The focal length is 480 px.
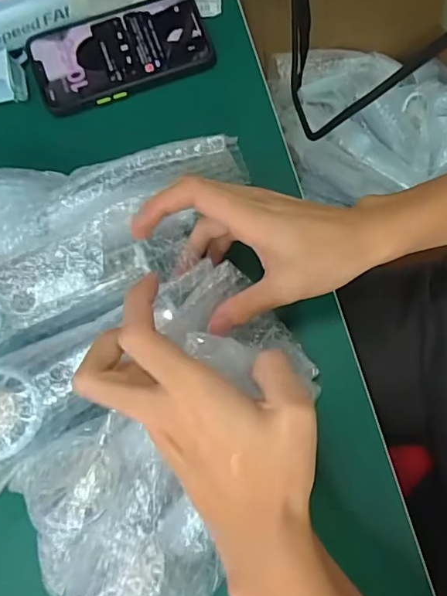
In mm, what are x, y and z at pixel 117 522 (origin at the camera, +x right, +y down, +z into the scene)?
(-57, 129, 286)

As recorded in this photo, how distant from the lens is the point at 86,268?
1.101 feet

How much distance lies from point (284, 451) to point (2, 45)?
40.6cm

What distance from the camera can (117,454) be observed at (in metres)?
0.30

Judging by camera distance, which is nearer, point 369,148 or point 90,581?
point 90,581

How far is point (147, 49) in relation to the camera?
0.43 meters

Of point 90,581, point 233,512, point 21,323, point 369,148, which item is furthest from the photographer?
point 369,148

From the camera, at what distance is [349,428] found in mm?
355

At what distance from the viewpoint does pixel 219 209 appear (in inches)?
11.47

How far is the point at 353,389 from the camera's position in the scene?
1.177 feet

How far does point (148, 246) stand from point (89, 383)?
4.65 inches

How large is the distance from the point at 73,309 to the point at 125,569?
16.0 centimetres

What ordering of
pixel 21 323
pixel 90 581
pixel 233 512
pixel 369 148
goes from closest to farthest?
pixel 233 512
pixel 90 581
pixel 21 323
pixel 369 148

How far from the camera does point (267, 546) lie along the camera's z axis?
236 millimetres

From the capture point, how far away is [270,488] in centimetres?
23.7

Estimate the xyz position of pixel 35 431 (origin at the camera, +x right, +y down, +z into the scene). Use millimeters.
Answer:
(-108, 82, 313)

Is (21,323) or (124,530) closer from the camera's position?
(124,530)

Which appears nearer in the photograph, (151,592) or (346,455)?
(151,592)

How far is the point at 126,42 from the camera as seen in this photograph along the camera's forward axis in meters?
0.43

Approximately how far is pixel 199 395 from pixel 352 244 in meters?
0.14

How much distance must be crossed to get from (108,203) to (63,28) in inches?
8.43

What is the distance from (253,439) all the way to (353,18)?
33.28 inches

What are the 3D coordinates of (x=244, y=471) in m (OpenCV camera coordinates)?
(0.013, 0.087, 0.239)
